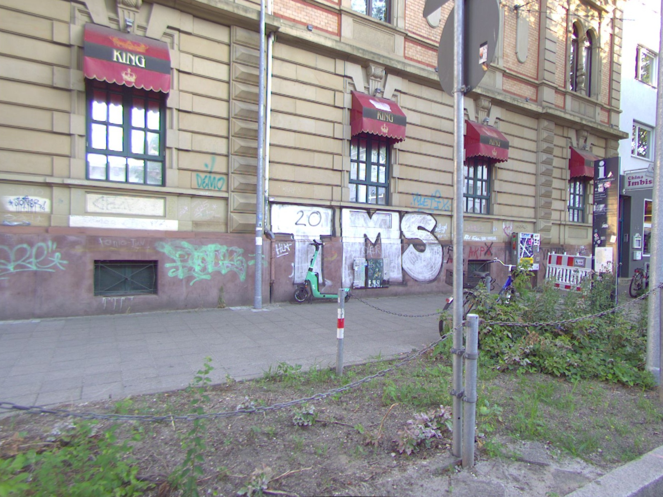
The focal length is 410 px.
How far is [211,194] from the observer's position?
7.48 meters

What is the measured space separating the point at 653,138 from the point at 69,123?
762 cm

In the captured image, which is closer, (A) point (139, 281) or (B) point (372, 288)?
(A) point (139, 281)

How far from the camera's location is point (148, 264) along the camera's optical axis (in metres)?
7.04

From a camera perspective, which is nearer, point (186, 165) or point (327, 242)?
point (186, 165)

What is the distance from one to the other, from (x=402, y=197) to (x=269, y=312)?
4405 mm

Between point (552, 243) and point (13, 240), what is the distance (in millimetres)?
12971

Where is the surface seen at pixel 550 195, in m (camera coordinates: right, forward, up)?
(6.88, 12.51, 1.61)

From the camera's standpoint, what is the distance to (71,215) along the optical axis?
251 inches

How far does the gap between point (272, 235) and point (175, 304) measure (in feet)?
6.88

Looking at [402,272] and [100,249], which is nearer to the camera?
[100,249]

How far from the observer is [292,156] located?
8.20 metres

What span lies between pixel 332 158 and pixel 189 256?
3.47m

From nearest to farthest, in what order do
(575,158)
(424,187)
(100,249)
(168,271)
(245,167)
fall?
(100,249)
(168,271)
(245,167)
(424,187)
(575,158)

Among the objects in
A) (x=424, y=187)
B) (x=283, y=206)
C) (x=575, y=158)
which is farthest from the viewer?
(x=575, y=158)

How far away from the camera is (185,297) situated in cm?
711

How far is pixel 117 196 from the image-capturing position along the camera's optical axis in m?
6.74

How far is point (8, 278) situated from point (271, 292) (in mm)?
3907

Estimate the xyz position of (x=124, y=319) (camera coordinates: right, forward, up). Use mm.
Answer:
(-3025, 6127, -1003)

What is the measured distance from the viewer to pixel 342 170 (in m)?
8.73

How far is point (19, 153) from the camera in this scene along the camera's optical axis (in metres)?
6.14

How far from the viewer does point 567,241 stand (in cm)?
1278

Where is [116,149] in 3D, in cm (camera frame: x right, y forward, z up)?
(-347, 679, 154)
